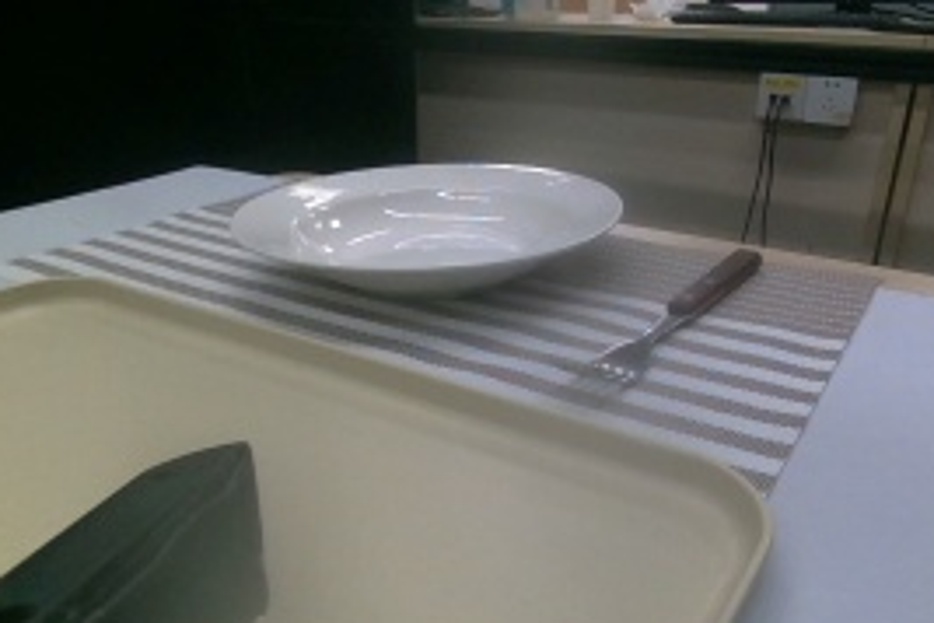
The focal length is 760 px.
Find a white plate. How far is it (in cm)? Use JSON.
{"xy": [425, 218], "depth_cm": 48.4}
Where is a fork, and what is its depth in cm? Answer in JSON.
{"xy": [669, 320], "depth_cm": 36.6}
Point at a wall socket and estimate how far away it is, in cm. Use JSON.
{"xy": [802, 96], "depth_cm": 137.0}
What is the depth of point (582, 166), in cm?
161.4
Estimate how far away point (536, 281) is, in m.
0.416
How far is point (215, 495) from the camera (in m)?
0.076
